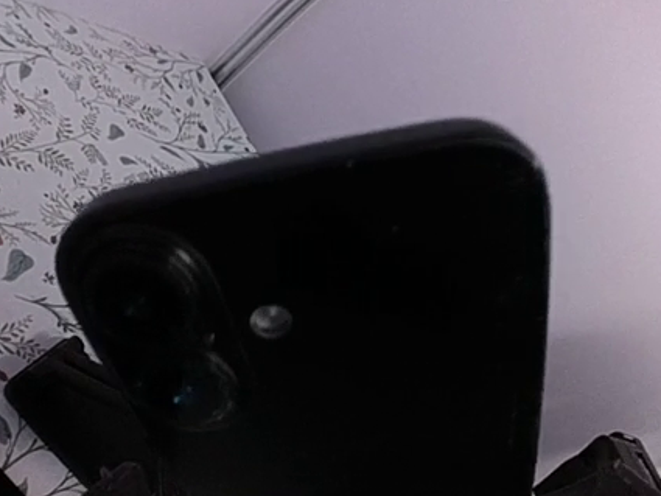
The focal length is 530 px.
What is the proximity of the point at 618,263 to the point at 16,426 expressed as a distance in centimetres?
64.9

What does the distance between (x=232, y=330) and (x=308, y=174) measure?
2.6 centimetres

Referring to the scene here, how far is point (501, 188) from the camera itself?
0.213 ft

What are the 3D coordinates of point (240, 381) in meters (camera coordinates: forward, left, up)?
(0.080, 0.014, -0.021)

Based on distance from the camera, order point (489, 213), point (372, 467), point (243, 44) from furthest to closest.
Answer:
point (243, 44) → point (372, 467) → point (489, 213)

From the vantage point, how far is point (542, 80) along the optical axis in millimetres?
632

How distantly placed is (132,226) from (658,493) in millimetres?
94

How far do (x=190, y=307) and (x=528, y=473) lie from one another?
0.245 feet

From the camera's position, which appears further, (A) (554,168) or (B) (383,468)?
(A) (554,168)

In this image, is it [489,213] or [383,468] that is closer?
[489,213]

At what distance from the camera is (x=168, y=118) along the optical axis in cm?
62.7

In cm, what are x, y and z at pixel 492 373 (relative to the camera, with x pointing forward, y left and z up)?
(8.1, -2.6, -2.0)

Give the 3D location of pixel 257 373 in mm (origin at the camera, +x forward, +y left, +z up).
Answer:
(79, 11, -19)

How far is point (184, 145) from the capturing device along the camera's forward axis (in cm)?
61.9

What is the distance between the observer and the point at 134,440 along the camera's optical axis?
0.912ft

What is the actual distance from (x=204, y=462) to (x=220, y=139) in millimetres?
652

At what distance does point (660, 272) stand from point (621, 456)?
525mm

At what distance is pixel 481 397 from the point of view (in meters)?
0.08

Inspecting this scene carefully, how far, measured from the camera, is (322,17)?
0.77m

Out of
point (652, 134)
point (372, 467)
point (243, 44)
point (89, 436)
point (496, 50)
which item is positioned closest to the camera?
point (372, 467)

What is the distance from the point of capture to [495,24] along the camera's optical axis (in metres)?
0.65

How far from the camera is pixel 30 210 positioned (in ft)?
1.23

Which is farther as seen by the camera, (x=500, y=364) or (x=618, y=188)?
(x=618, y=188)
